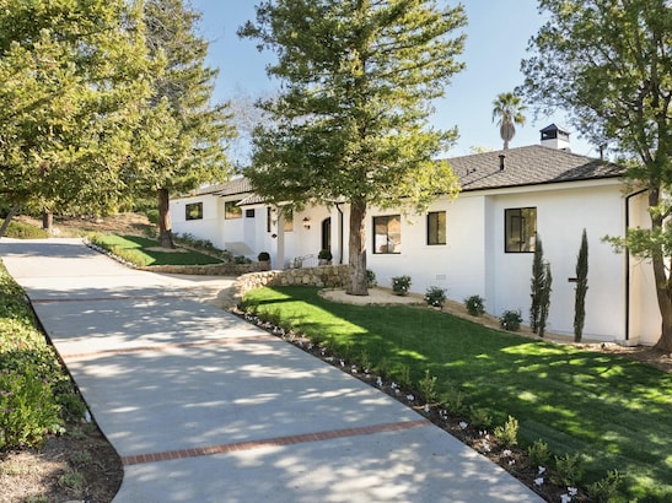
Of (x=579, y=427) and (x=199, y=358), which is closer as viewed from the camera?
(x=579, y=427)

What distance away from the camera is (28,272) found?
17378mm

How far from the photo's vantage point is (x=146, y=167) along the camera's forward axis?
23.5 ft

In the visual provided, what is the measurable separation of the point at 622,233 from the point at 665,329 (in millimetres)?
2429

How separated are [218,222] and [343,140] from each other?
1805cm

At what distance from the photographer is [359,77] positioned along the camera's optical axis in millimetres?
12652

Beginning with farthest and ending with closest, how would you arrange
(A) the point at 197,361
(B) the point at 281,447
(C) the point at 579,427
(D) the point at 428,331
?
(D) the point at 428,331 > (A) the point at 197,361 > (C) the point at 579,427 > (B) the point at 281,447

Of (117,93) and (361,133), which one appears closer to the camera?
(117,93)

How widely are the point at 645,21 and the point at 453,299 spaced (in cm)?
852

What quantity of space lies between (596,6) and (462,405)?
30.2ft

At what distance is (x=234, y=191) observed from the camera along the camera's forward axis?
2787 cm

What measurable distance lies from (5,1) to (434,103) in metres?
10.1

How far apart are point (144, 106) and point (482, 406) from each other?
22.4ft

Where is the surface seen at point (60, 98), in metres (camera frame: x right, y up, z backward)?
(-3.10, 1.72, -5.89)

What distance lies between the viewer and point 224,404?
6.41 metres

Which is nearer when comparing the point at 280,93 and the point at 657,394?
the point at 657,394

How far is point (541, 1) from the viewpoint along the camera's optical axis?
1164 centimetres

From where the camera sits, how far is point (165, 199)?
26138 mm

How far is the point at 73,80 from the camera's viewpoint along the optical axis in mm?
6002

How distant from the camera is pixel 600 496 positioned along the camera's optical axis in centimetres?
466

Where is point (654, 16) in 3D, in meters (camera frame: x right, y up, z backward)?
(5.55, 4.10, -9.17)

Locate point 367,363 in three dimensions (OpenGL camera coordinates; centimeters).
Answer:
(50, -177, -825)

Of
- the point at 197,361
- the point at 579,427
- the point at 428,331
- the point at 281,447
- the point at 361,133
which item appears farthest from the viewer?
the point at 361,133
